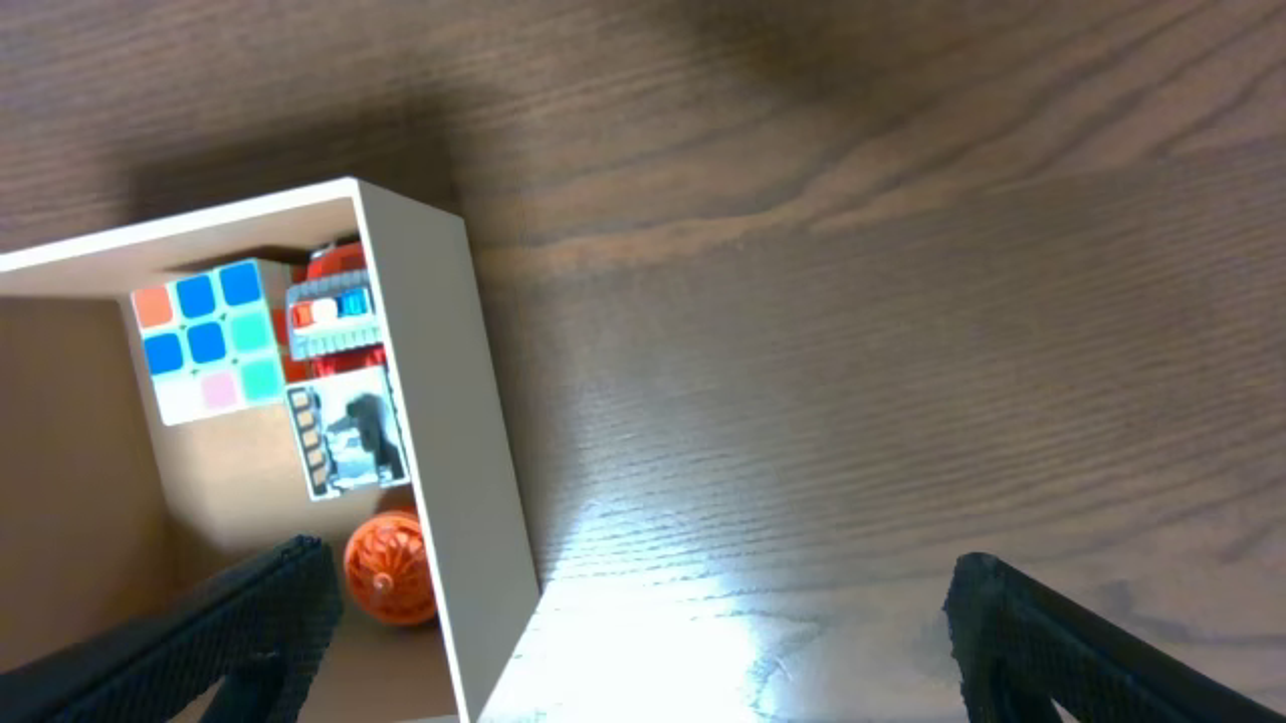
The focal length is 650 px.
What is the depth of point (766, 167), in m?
0.289
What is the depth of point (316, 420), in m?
0.239
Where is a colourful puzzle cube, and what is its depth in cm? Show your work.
Location: (211, 318)
Edges: (210, 272), (239, 409)
Apparent size = sqrt((239 - 210)^2 + (409 - 272)^2) = 140 px
Physical size: about 5.6 cm
Depth = focal length * physical size / apparent size = 650 * 5.6 / 140 = 26.0 cm
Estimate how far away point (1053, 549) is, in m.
0.290
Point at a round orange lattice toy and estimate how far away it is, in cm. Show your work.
Location: (386, 559)
Edges: (378, 518), (396, 622)
Apparent size = sqrt((396 - 378)^2 + (622 - 518)^2) = 106 px
Physical size: about 4.6 cm
Depth = focal length * physical size / apparent size = 650 * 4.6 / 106 = 28.2 cm
